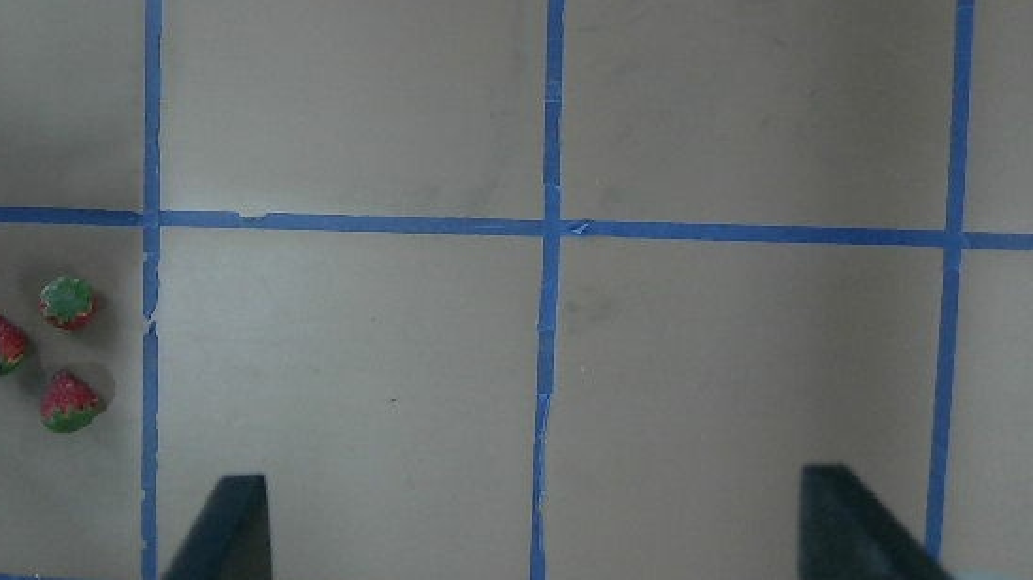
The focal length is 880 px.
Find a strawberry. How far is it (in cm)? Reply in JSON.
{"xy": [72, 403], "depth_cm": 52.2}
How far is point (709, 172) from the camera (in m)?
0.52
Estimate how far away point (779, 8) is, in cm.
51.5
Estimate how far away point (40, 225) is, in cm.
54.1
